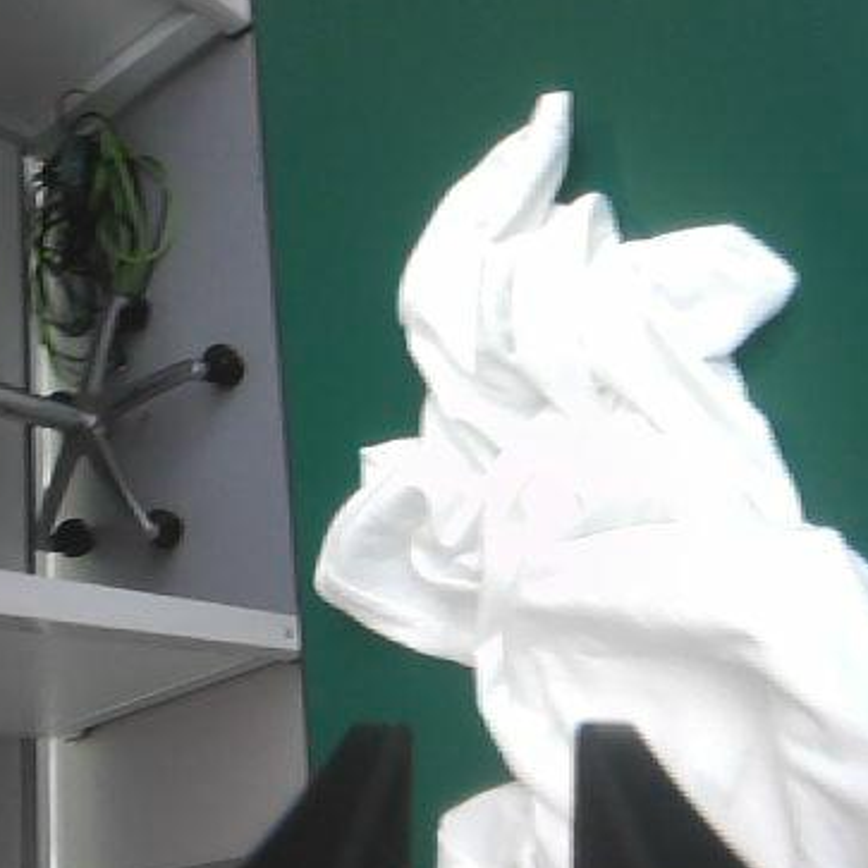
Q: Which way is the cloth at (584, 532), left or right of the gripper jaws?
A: Right.
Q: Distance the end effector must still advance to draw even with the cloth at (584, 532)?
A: About 26.1 cm.
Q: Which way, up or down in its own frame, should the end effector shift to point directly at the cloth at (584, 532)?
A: Down.
